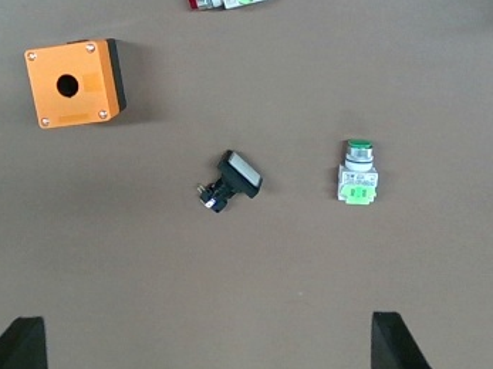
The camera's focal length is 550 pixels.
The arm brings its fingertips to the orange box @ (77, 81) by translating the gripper 15.2 centimeters left, 6.4 centimeters up and 36.6 centimeters forward.
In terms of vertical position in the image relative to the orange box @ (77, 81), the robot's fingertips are further down.
